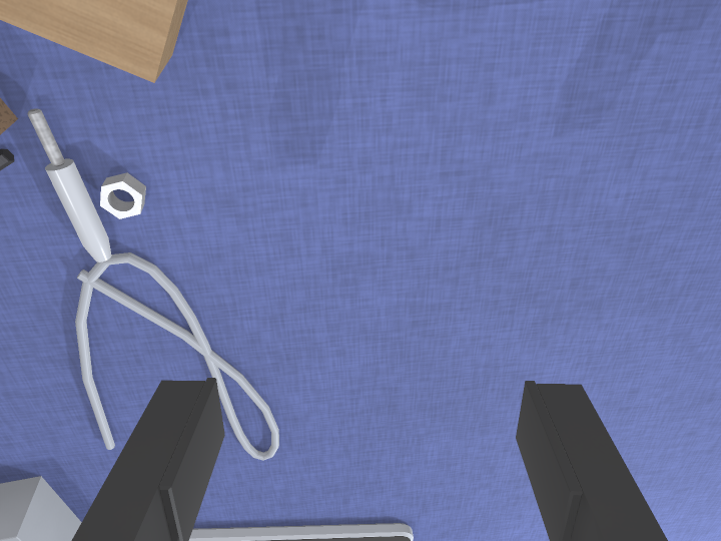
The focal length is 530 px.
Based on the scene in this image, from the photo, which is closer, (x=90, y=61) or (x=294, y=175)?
(x=90, y=61)

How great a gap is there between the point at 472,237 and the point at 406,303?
0.04m

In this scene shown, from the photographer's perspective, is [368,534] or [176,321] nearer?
[176,321]

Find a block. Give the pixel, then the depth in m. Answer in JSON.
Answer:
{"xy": [34, 512], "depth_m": 0.257}

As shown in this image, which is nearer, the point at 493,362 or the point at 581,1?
the point at 581,1

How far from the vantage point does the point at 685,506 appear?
0.37m

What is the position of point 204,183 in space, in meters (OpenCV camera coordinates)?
(-0.054, -0.030, 0.186)

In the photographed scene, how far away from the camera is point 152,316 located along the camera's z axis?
213mm

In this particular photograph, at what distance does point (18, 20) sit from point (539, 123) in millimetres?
157

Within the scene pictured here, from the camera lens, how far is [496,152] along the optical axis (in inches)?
7.57

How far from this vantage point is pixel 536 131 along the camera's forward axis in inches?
7.45

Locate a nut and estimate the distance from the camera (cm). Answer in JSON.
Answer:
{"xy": [118, 204], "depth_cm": 18.3}

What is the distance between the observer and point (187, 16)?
0.508 feet

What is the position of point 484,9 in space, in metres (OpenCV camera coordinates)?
(0.038, -0.080, 0.163)

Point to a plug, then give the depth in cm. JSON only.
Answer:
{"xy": [72, 192], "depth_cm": 17.4}

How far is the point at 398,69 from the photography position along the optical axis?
0.17 meters

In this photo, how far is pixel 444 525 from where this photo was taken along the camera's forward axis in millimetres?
343

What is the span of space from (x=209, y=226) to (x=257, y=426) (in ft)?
0.38

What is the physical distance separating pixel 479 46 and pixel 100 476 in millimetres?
267

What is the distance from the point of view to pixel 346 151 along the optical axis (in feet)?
0.61
